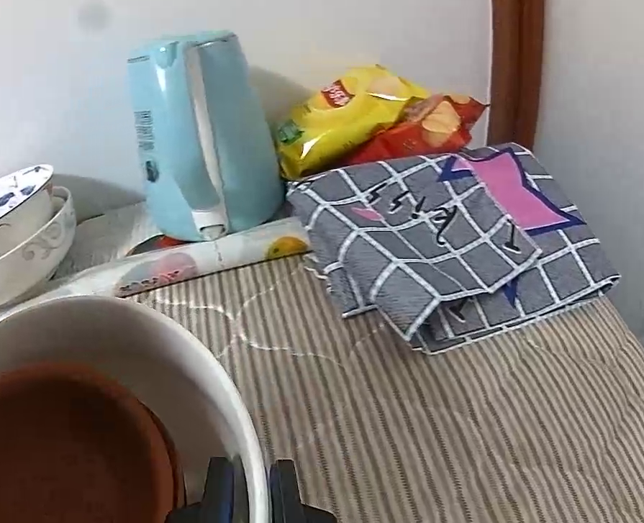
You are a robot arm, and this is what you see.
**The surface at (59,137) and the white bowl at pixel (198,365): which one is nearer to the camera?**
the white bowl at pixel (198,365)

**Depth reading at the brown dish at pixel (55,479)? I need it in cm.**
approximately 10 centimeters

**The surface at (258,504) — depth? I need it in cm.**
approximately 8 centimeters

